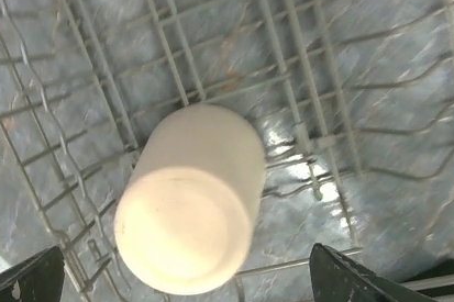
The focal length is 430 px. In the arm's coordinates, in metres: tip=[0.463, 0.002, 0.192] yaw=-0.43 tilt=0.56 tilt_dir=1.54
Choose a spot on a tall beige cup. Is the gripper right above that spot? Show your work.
Tall beige cup: at (190, 201)
Spot straight below the gripper: (206, 215)
Offset right in the picture ≈ -0.007 m
Offset up in the picture ≈ 0.006 m
Picture right, in the arm's axes = (cos(yaw), sin(yaw)) = (cos(-0.43), sin(-0.43)) = (0.909, -0.417)
Picture up, in the arm's axes = (-sin(yaw), cos(yaw)) = (0.417, 0.909)
Move = offset right × picture right + offset up × picture up = -0.007 × (0.909, -0.417) + 0.006 × (0.417, 0.909) = (-0.004, 0.008) m
New position = tip + move = (0.463, 0.002) + (-0.004, 0.008) = (0.459, 0.010) m
Distance to move = √((-0.004)² + 0.008²) = 0.009 m
Lined up (within 0.02 m)? 0.009 < 0.02, so yes
